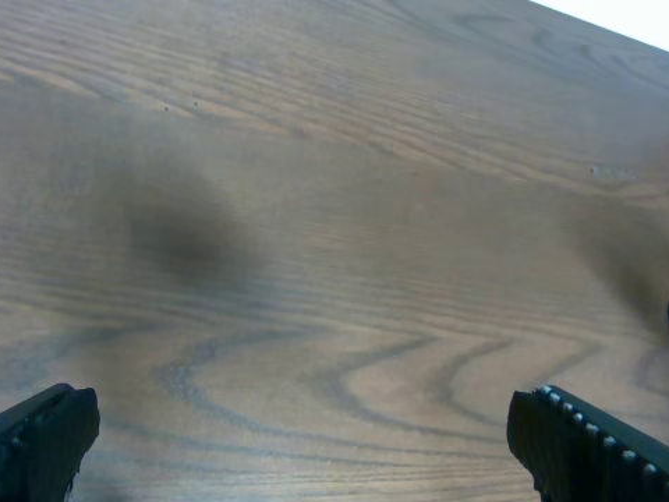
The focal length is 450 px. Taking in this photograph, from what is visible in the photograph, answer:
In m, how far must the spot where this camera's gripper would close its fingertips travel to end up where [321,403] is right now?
0.239

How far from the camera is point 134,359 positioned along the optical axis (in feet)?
0.929

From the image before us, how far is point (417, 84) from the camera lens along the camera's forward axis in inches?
19.91

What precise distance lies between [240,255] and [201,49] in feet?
0.673

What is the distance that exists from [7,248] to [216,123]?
0.607 ft

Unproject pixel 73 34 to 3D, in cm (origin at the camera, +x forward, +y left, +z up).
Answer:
(36.0, 21.7, 18.0)

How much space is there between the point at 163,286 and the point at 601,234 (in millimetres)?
474

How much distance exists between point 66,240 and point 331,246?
19.6 cm

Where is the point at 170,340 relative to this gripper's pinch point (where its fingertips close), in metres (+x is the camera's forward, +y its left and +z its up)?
(0.202, 0.103, -0.026)

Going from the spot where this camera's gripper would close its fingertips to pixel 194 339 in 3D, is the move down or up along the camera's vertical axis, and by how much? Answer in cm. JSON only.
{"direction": "down", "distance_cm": 2.6}

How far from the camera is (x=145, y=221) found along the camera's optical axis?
1.056 ft

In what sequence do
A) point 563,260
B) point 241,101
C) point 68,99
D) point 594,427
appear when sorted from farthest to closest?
point 563,260, point 241,101, point 68,99, point 594,427

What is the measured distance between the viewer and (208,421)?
28.7 centimetres

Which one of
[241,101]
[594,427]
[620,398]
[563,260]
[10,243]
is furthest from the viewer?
[563,260]

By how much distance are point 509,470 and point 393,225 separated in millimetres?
219

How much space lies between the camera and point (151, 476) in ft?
0.860

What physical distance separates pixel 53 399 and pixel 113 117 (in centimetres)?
32.1

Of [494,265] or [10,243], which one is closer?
[10,243]

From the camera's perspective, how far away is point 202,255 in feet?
1.080

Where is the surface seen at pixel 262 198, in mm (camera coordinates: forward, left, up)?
(369, 59, 43)

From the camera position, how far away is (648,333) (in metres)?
0.490

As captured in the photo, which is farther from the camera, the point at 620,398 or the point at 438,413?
the point at 620,398

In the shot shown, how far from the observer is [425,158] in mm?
464

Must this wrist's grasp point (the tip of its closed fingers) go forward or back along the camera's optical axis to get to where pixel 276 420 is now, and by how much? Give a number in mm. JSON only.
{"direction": "forward", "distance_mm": 209}

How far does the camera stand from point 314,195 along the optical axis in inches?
15.38

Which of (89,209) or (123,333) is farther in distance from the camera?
(89,209)

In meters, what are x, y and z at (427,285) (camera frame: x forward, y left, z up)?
(0.401, -0.080, -0.030)
